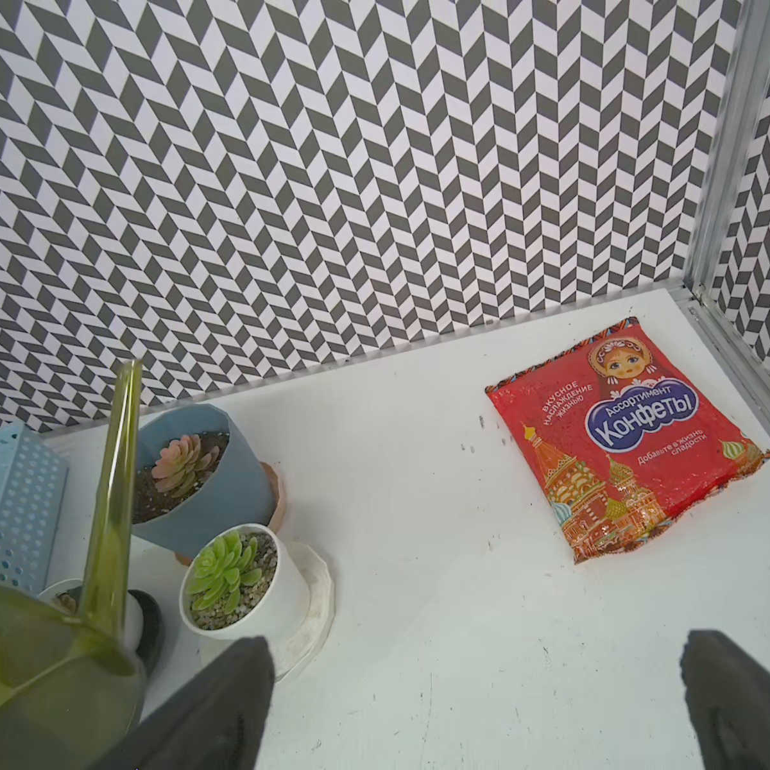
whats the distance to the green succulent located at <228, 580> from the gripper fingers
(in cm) I'd put it at 35.4 centimeters.
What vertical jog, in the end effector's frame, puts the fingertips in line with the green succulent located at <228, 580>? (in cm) You'd move 20.9 centimeters down.
